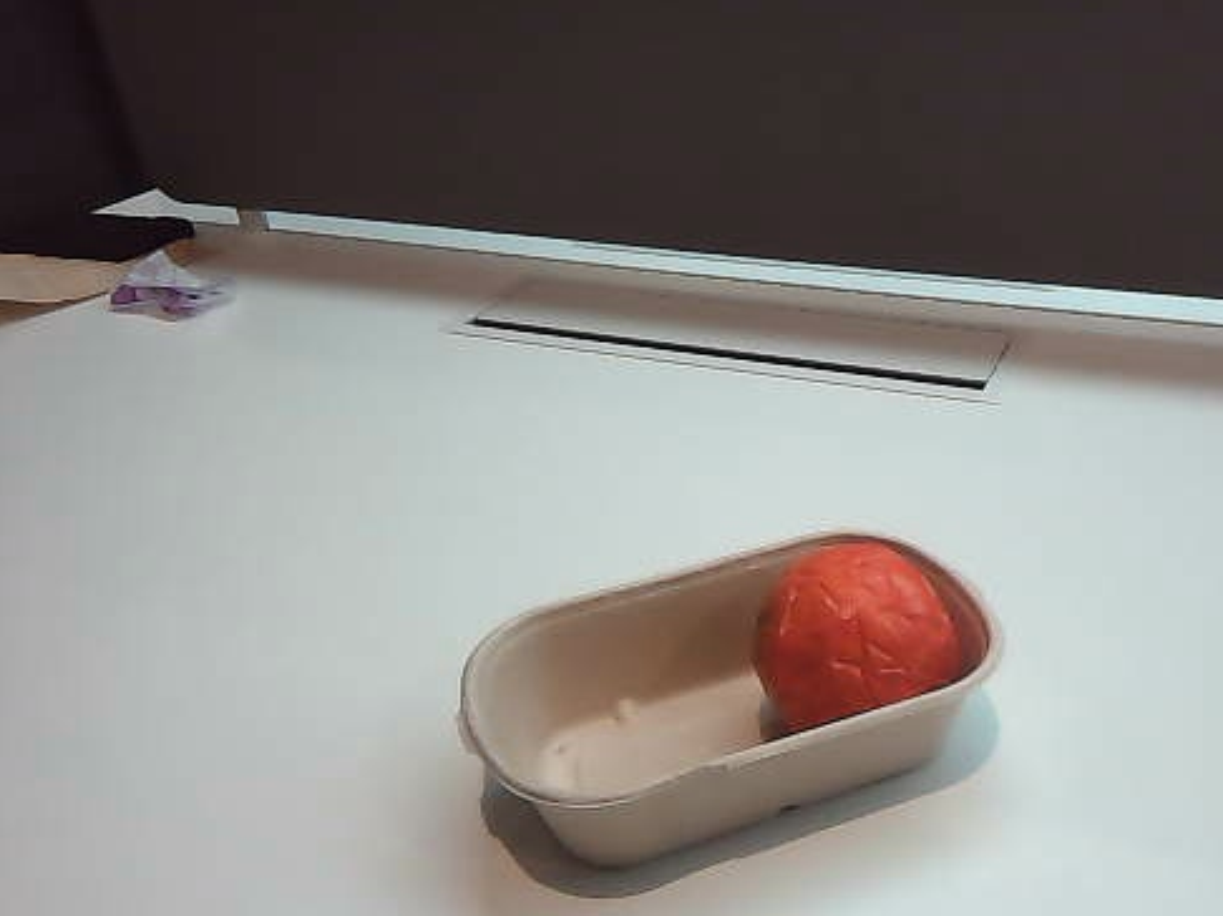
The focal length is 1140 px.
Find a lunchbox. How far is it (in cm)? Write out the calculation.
Location: (617, 708)
Edges: (489, 768), (983, 603)
Apparent span = sqrt((983 - 489)^2 + (768 - 603)^2) = 521 px
Real span ≈ 18.7 cm
Depth = focal length * real span / apparent span = 1140 * 18.7 / 521 = 40.9 cm
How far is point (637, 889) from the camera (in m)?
0.382
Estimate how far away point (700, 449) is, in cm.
64.3
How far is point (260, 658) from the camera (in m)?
0.495
